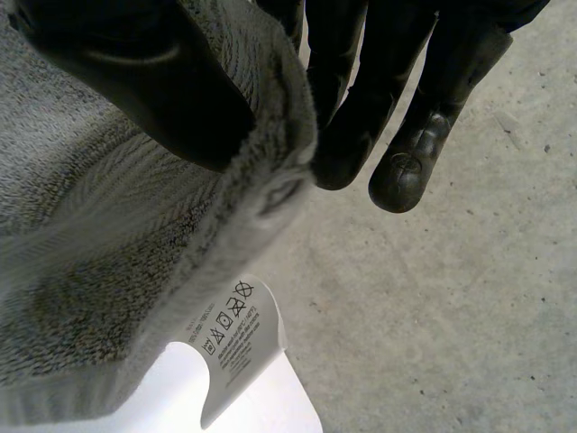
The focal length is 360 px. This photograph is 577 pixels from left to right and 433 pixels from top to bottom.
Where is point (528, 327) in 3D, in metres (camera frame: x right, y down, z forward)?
(0.407, 0.191, 0.588)

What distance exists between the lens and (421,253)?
64.5cm

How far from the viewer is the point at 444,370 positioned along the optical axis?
24.97 inches

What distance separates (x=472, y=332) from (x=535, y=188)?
265 mm

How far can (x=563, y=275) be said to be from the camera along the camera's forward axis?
0.571m

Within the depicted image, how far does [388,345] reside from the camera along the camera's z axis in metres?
0.668

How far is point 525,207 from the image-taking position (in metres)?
0.587

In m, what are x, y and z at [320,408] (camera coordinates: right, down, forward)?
(0.071, 0.394, 0.715)

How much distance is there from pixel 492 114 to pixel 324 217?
0.346m

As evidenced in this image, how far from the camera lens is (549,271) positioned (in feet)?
1.893

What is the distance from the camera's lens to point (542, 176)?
578 mm

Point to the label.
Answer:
(230, 346)

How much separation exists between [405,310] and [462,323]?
3.87 inches

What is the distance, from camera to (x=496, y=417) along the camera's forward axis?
23.89 inches

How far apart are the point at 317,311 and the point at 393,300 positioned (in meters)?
0.150
